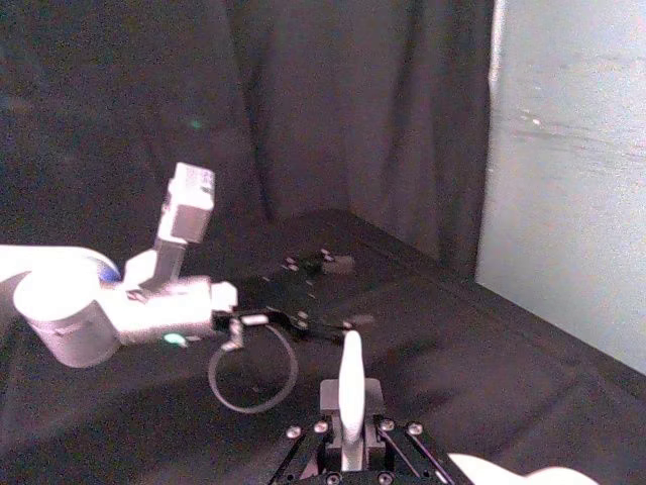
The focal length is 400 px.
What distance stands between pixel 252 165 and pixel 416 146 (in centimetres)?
35.6

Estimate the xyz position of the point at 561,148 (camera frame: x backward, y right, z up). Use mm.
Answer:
(-729, 443, 176)

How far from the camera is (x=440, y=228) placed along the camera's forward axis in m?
0.95

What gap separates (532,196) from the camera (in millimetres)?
809

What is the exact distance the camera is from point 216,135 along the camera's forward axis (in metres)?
0.73

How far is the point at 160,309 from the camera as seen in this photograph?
1.149 ft

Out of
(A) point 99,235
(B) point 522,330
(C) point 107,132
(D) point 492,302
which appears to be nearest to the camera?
(B) point 522,330

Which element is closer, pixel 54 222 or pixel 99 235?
pixel 54 222

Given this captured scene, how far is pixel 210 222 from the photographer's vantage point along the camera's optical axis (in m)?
0.80

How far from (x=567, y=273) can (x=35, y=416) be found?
0.88 meters

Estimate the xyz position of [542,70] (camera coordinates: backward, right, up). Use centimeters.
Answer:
(-72.1, 40.3, 31.7)

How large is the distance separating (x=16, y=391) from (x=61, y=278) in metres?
0.21

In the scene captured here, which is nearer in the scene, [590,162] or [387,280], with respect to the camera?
[387,280]

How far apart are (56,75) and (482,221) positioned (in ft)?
2.88

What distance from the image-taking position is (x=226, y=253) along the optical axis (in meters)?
0.74

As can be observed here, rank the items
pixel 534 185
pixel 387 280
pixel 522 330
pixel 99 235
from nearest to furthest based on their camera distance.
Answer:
pixel 522 330 → pixel 387 280 → pixel 99 235 → pixel 534 185

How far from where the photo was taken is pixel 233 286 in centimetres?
39.2

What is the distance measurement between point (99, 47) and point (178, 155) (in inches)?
7.84

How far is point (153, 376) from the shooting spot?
1.502ft

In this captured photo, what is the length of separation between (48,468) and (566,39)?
919 millimetres

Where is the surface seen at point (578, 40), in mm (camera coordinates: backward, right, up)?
(-655, 427, 337)

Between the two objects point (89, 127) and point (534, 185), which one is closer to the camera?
point (89, 127)

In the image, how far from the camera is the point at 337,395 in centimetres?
14.1
